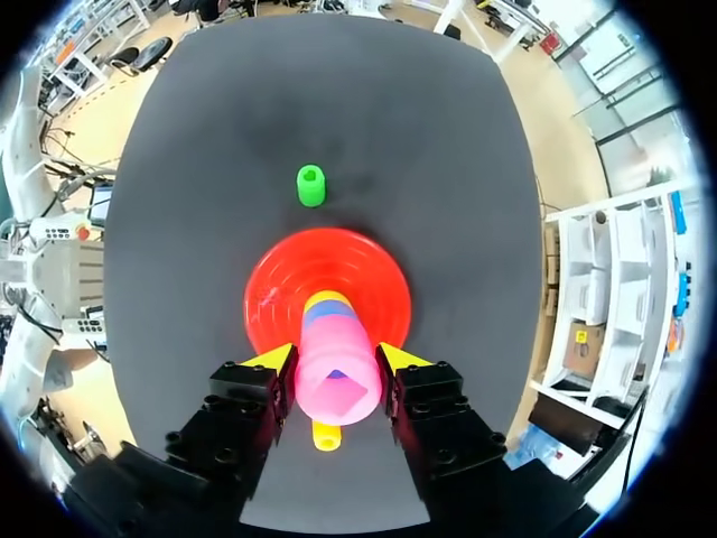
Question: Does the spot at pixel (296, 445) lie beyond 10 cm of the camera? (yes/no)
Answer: yes

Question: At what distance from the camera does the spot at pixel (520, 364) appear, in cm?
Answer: roughly 26.6 cm

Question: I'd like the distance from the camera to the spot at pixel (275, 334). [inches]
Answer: roughly 8.5 in

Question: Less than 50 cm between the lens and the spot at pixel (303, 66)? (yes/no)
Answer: yes

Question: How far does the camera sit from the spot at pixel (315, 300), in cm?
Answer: roughly 20.4 cm

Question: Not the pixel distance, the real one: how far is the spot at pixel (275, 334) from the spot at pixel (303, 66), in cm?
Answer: roughly 35.2 cm

